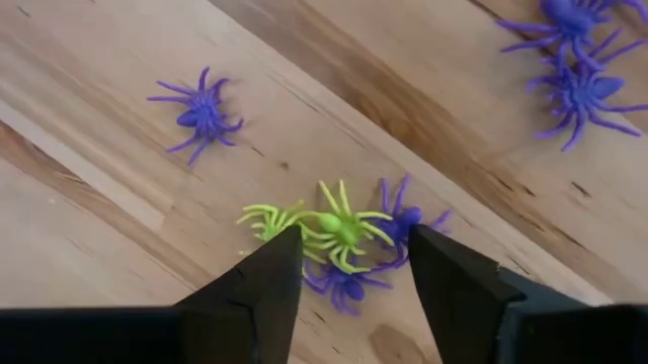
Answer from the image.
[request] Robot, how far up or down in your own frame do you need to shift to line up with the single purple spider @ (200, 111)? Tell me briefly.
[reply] 3.8 cm up in the tool frame.
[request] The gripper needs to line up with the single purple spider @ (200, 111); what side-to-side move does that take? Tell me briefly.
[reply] About 5.7 cm left.
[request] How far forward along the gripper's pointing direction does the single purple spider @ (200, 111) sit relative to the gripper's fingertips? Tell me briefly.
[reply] It's 2.2 cm.
